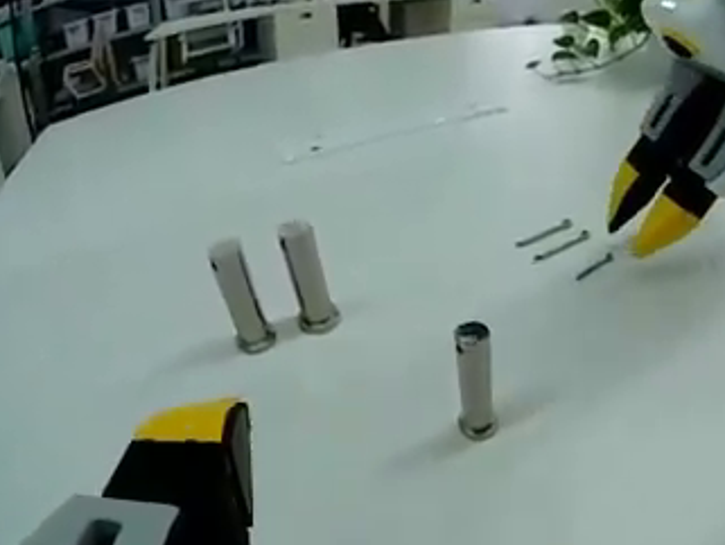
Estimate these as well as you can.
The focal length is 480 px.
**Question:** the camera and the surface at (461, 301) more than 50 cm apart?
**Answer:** no

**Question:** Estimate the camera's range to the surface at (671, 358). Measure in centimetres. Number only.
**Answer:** 21.6

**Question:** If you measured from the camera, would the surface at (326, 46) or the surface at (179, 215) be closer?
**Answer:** surface at (179, 215)

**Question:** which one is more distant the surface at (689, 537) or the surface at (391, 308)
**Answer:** surface at (391, 308)

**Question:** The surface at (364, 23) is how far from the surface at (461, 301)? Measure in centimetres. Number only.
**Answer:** 381.9

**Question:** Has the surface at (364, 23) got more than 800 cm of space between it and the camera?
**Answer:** no

